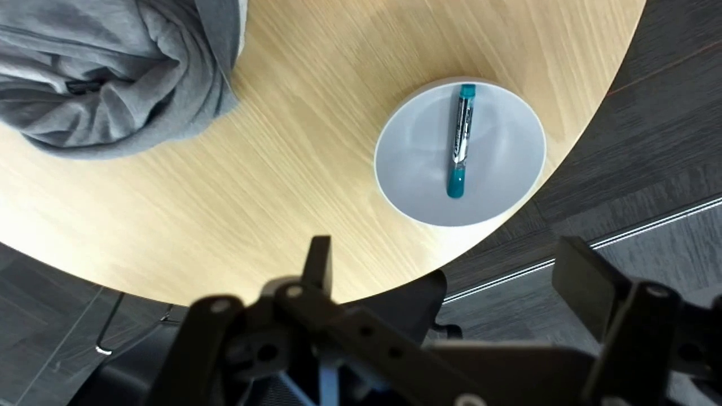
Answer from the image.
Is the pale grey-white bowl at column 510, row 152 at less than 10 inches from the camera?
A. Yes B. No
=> B
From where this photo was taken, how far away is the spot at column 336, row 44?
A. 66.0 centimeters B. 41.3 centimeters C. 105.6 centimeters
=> B
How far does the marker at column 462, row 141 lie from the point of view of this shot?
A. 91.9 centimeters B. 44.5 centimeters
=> B
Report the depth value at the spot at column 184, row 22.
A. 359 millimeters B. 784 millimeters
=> A
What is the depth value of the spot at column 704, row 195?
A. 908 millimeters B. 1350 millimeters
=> B
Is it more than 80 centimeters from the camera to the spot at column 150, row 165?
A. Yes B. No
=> B
